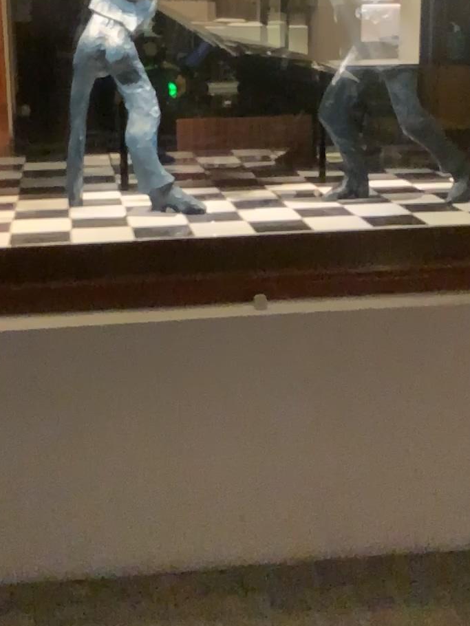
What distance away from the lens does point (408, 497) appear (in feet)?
9.25

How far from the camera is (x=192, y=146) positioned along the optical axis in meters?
3.71

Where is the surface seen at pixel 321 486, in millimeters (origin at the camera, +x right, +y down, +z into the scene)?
(213, 428, 2772)

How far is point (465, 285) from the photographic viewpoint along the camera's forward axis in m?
2.74

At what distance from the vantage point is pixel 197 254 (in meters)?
2.70

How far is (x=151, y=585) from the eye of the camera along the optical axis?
2.69 metres

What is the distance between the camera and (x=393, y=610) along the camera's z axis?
261cm

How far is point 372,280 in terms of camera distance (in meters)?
2.75

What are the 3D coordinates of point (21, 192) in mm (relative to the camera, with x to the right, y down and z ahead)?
(-591, -333, 3036)

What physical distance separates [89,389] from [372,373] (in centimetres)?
69

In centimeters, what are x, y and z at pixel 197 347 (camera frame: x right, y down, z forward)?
(-9, 8, 261)

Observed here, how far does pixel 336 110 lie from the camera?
3.01m

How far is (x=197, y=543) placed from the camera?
2.76 metres
